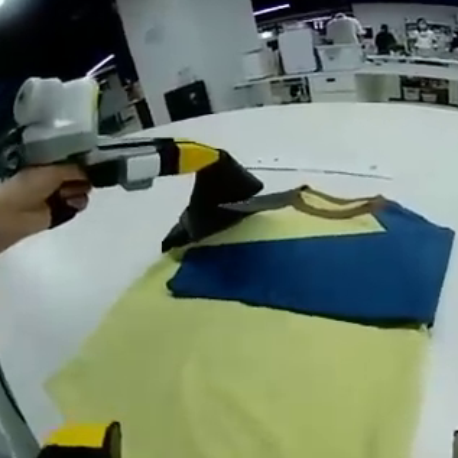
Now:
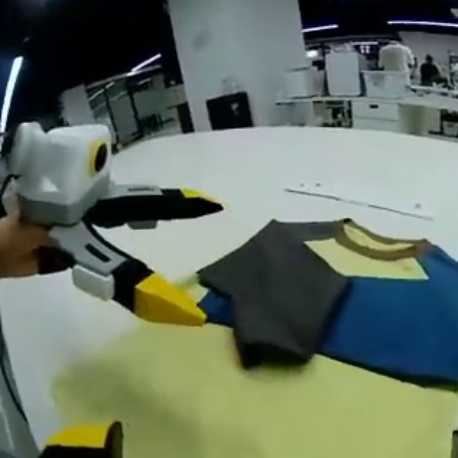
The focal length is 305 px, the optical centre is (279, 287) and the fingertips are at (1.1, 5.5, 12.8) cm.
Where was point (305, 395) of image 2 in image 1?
[277, 350]
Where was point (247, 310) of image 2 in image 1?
[216, 280]
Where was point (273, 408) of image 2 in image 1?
[249, 366]
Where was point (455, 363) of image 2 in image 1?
[416, 303]
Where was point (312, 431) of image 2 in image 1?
[287, 382]
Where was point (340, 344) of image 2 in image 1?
[305, 299]
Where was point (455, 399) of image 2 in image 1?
[419, 337]
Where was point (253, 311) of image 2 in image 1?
[222, 280]
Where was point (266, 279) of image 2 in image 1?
[231, 249]
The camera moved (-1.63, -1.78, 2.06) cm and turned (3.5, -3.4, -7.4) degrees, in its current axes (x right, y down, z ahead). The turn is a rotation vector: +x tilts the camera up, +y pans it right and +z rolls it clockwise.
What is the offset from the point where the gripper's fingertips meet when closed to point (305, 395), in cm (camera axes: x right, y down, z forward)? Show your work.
In image 1: (277, 350)
Lens distortion: too large to triangulate
Depth ≈ 23.9 cm
Right of the camera ≈ 2.1 cm
Down from the camera ≈ 8.8 cm
From the fingertips = (right, down, depth) − fingertips = (2.1, 8.8, 23.9) − (1.1, 5.5, 12.8) = (1.0, 3.3, 11.1) cm
Between the fingers? no
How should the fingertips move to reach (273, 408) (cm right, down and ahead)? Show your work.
In image 1: (249, 366)
Lens distortion: too large to triangulate
Depth ≈ 23.4 cm
Right of the camera ≈ -0.5 cm
Down from the camera ≈ 9.7 cm
From the fingertips = (right, down, depth) − fingertips = (-0.5, 9.7, 23.4) − (1.1, 5.5, 12.8) = (-1.6, 4.2, 10.6) cm
Between the fingers? no
